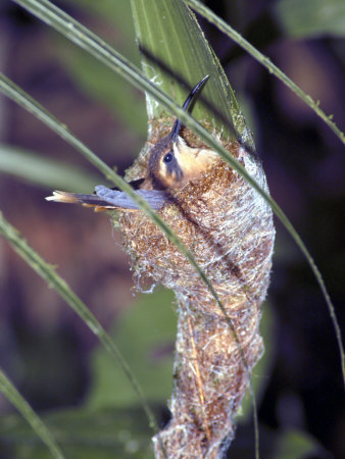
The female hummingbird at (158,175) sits 8.6 in from the camera.
